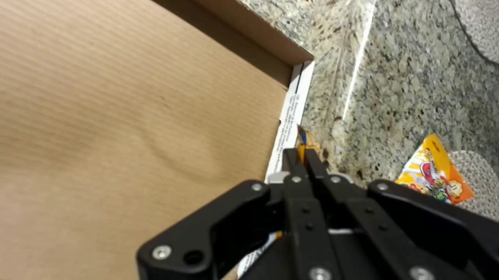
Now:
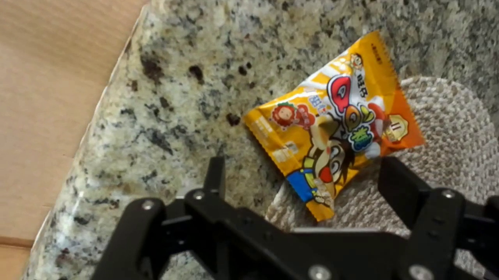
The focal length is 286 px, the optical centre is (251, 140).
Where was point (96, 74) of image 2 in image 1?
[255, 175]
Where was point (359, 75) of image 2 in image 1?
[432, 161]
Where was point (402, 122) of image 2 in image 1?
[458, 184]
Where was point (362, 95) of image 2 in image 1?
[435, 171]
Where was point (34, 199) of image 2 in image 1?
hidden
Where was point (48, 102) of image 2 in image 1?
hidden
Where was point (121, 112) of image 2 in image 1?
hidden
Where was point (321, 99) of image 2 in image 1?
[421, 179]
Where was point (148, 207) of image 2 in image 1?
on the gripper
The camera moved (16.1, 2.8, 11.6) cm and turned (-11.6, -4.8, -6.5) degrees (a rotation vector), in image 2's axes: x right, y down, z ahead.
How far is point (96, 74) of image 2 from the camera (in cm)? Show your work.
In image 1: (255, 175)
Lens distortion: small
Without the rotation = (255, 175) rotated by (11.6, 4.8, 6.5) degrees = (278, 119)
Shift in x = 278 − 96 = 182 px
Pixels from centre = 278 − 251 = 27 px
Depth = (focal length × move right − pixels from centre × move ahead) / shift = (286 × 16.1 − 27 × 11.6) / 182 = (4604.6 − 313.2) / 182 = 4291.4 / 182 = 23.6 cm
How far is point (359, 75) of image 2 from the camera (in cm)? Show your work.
In image 1: (432, 161)
Lens distortion: small
Without the rotation = (432, 161) rotated by (11.6, 4.8, 6.5) degrees = (467, 126)
Shift in x = 467 − 359 = 108 px
Pixels from centre = 467 − 251 = 216 px
Depth = (focal length × move right − pixels from centre × move ahead) / shift = (286 × 16.1 − 216 × 11.6) / 108 = (4604.6 − 2505.6) / 108 = 2099 / 108 = 19.4 cm
